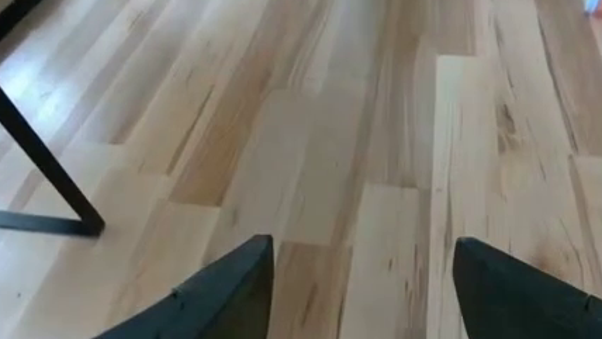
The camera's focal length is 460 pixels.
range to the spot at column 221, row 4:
46 centimeters
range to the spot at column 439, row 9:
42 centimeters
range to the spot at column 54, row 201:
31 centimeters
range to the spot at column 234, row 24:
43 centimeters
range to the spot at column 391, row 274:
25 centimeters
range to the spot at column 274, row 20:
43 centimeters
